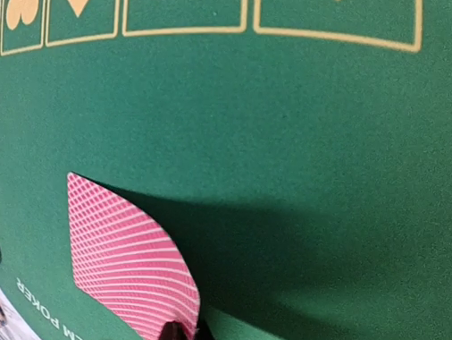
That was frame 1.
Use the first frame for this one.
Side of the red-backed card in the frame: left.
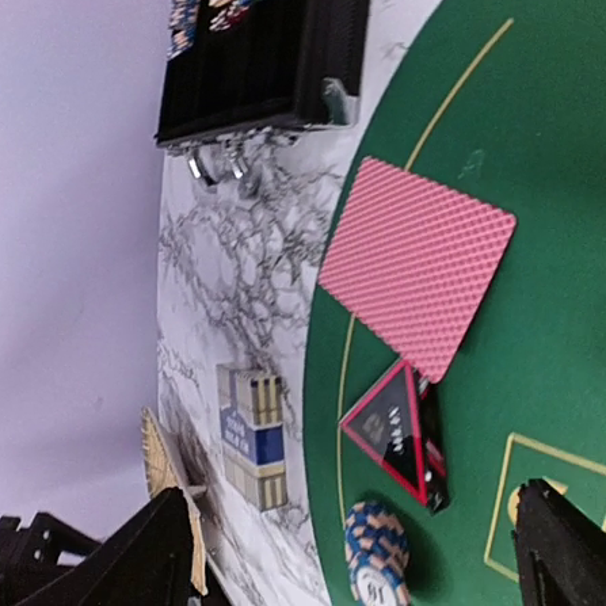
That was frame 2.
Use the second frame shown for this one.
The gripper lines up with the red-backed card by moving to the right.
